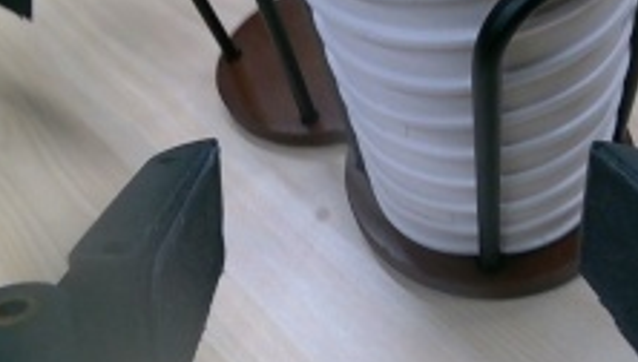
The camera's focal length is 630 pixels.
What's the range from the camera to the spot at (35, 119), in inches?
around 13.4 in
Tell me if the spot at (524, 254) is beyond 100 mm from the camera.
yes
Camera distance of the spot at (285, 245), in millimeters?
around 248 mm
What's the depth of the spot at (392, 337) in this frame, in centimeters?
around 21.5 cm
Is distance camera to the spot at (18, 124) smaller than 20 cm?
no
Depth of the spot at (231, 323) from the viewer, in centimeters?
around 23.5 cm
